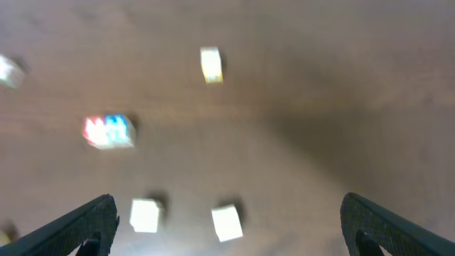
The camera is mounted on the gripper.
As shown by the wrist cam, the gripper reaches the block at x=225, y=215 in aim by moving down.
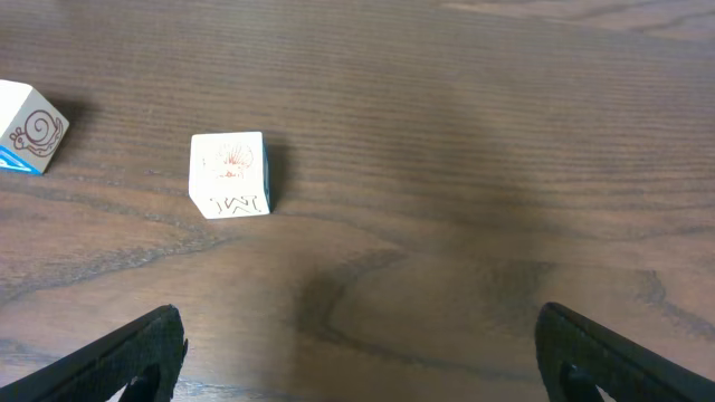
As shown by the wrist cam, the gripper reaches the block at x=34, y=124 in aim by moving up.
